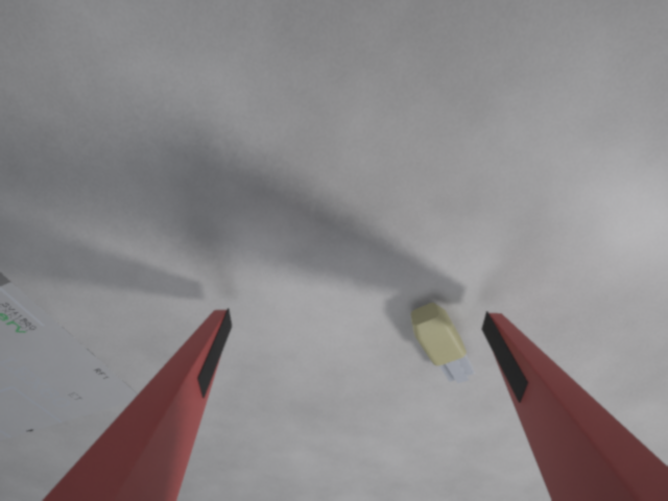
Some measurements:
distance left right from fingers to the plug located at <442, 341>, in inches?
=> For the plug located at <442, 341>: 1.3 inches to the right.
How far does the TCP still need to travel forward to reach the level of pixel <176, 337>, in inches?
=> That'd be 0.5 inches.
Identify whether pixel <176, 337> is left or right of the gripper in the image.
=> Left for pixel <176, 337>.
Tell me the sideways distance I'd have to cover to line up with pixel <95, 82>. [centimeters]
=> 7.9 centimeters to the left or so.
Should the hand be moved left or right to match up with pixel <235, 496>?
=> Pretty sure it's left.
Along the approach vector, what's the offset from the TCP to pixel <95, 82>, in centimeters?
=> Roughly 0.8 centimeters ahead of the tips.
